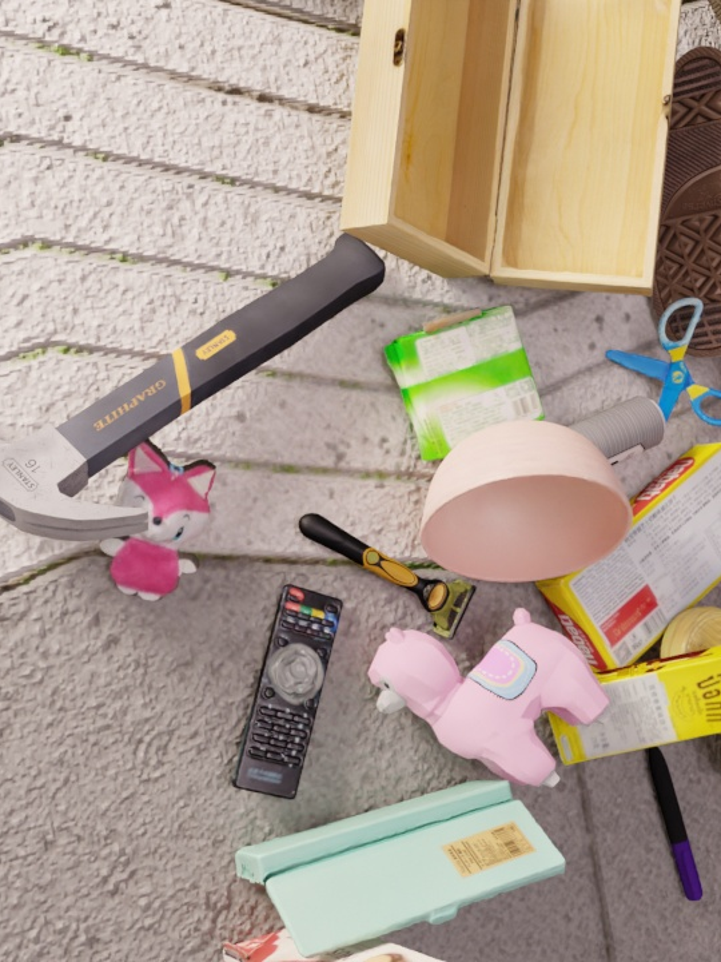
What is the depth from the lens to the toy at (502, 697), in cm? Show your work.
Opposite edges: (368, 669), (559, 779)
Actual size across the view ≈ 15.7 cm
Apparent size = √((559 − 368)² + (779 − 669)²) = 220 px
Focal length ≈ 1230 px
Depth = focal length × actual size ÷ apparent size = 1230 × 15.7 ÷ 220 = 87.8 cm
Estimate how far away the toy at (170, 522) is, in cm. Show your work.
Opposite edges: (197, 461), (151, 601)
Actual size across the view ≈ 9.5 cm
Apparent size = √((197 − 151)² + (601 − 461)²) = 147 px
Depth = focal length × actual size ÷ apparent size = 1230 × 9.5 ÷ 147 = 79.5 cm
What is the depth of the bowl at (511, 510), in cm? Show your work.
Opposite edges: (422, 508), (631, 508)
Actual size across the view ≈ 15.0 cm
Apparent size = 631 − 422 = 209 px
Depth = focal length × actual size ÷ apparent size = 1230 × 15.0 ÷ 209 = 88.3 cm
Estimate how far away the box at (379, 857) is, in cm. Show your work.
Opposite edges: (273, 904), (541, 828)
Actual size across the view ≈ 18.4 cm
Apparent size = √((541 − 273)² + (904 − 828)²) = 279 px
Depth = focal length × actual size ÷ apparent size = 1230 × 18.4 ÷ 279 = 81.1 cm
